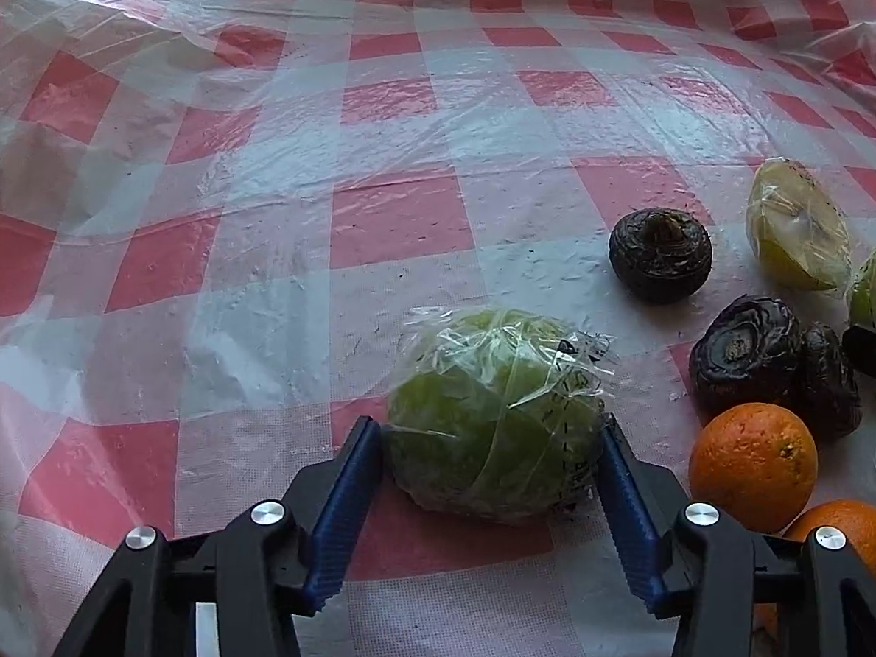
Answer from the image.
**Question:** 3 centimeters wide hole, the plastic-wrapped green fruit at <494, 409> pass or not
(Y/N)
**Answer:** N

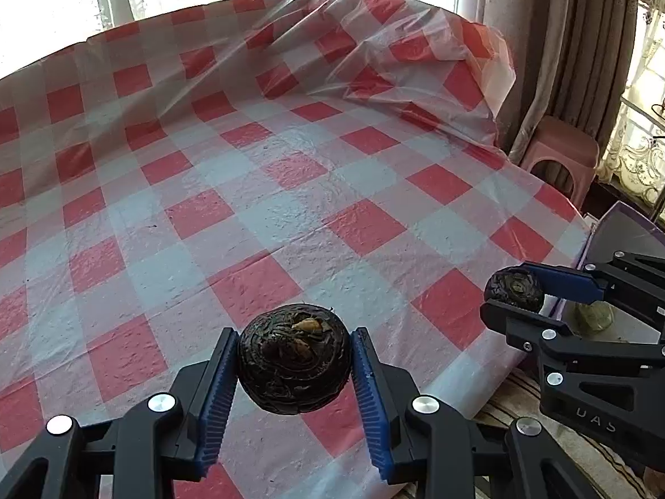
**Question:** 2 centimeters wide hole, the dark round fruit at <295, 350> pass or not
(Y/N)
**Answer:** N

